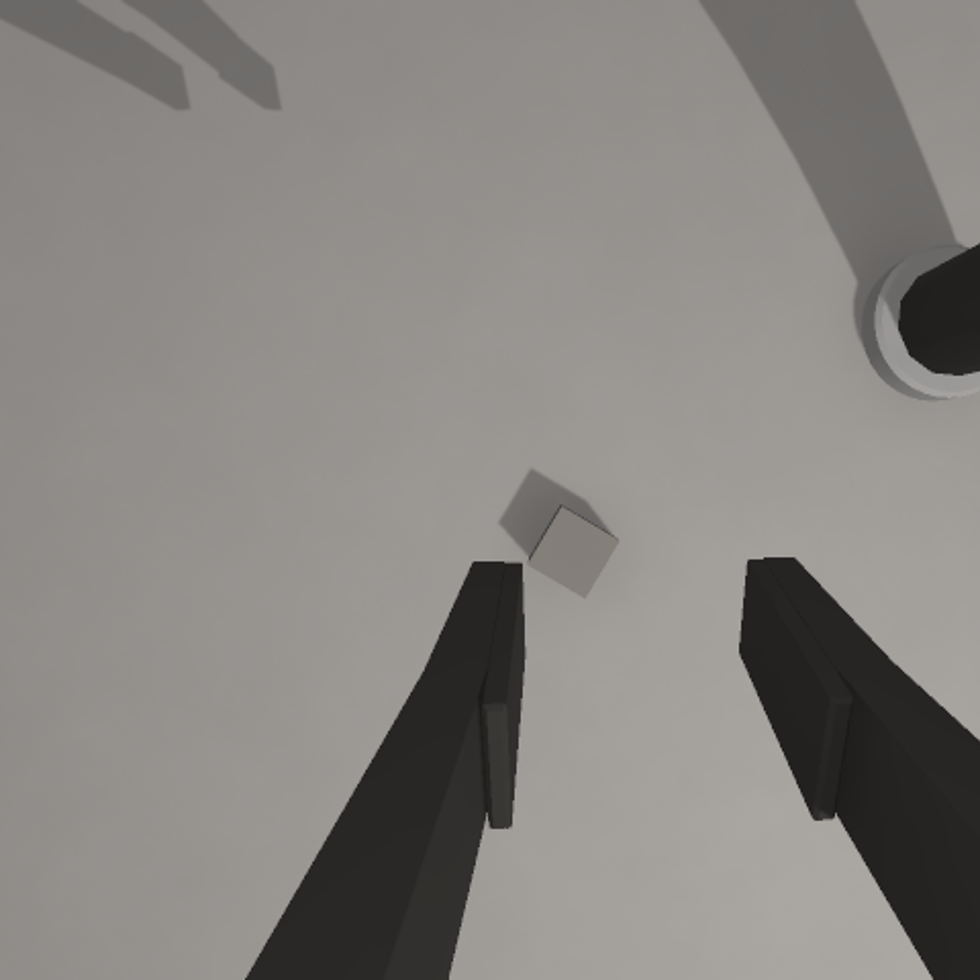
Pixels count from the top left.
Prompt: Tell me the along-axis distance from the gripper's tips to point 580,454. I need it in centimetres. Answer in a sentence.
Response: Point 580,454 is 30.7 centimetres ahead.

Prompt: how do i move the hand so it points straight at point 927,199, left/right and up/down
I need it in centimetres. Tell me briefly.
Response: 21.6 centimetres right and 7.5 centimetres up, then it's aligned.

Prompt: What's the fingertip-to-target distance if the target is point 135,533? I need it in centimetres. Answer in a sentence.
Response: I'd put it at 40.1 centimetres.

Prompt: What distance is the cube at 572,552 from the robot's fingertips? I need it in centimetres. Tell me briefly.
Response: 27.6 centimetres, roughly.

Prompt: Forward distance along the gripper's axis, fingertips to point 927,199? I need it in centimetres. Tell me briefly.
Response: Around 36.1 centimetres to go.

